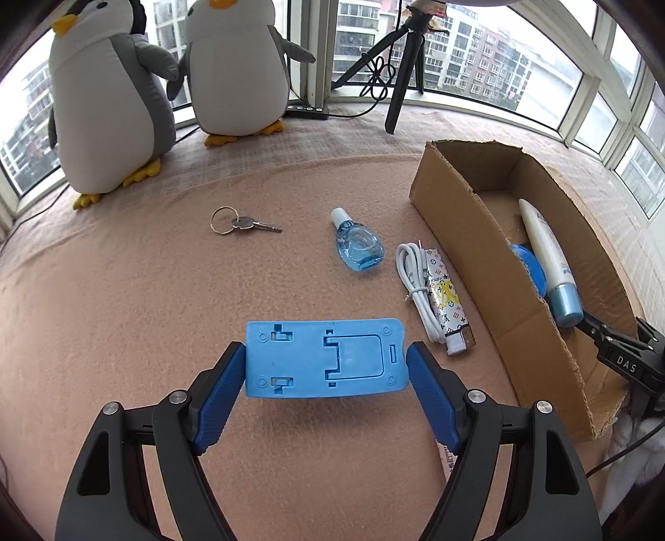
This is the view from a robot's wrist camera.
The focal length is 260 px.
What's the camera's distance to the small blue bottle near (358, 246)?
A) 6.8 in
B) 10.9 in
A
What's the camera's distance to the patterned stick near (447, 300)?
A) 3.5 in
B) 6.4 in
B
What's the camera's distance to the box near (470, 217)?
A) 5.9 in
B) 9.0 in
A
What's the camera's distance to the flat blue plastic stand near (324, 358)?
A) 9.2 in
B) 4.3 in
B
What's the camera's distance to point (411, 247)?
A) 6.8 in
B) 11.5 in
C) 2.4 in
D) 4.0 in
A
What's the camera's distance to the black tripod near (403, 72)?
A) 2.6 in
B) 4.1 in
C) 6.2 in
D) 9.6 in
D
